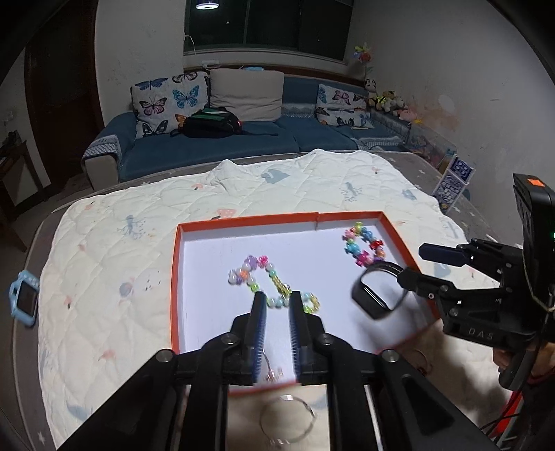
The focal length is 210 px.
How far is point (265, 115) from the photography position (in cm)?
150.9

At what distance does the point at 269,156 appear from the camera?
1.463ft

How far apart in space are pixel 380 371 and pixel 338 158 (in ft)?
1.518

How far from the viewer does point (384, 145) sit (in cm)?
145.9

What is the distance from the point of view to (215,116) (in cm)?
120.7

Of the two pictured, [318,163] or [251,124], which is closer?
[318,163]

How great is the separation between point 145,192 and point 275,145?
3.425 feet

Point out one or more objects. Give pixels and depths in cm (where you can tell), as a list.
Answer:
- pastel bead bracelet [267, 283]
- blue patterned box [454, 182]: 33.9 cm
- black bag [212, 123]: 116.9 cm
- bright candy-bead bracelet [363, 245]
- orange-rimmed white tray [243, 219]: 26.0 cm
- black band [380, 290]

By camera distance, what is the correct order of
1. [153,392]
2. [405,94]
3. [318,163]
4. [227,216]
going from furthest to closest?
[405,94], [318,163], [227,216], [153,392]

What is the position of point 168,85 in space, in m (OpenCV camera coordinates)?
(-0.798, -1.133, 1.088)

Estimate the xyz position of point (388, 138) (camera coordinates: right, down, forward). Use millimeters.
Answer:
(982, -912, 1559)

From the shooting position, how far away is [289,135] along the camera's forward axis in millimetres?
1340

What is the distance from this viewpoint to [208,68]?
1.302 meters

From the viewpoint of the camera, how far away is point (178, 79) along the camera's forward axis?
1101 mm

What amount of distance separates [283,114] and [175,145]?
40.54 inches

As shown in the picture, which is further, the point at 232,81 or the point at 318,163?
the point at 232,81

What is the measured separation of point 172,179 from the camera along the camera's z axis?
1.137 feet

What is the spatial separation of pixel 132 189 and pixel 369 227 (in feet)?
1.394
